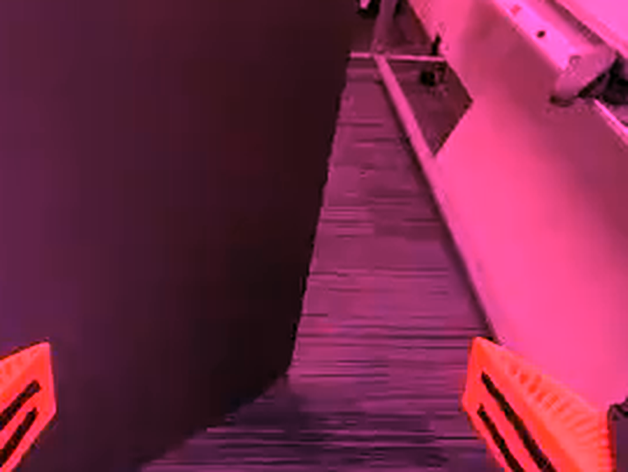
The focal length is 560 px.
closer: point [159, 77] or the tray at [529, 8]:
point [159, 77]
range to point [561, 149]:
4.2 ft
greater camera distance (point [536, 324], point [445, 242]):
point [445, 242]
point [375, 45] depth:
7.2 ft
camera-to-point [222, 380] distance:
3.4 ft
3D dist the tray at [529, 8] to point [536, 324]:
2.2 ft
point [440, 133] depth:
6.7 ft
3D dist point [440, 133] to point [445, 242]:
1.9 ft
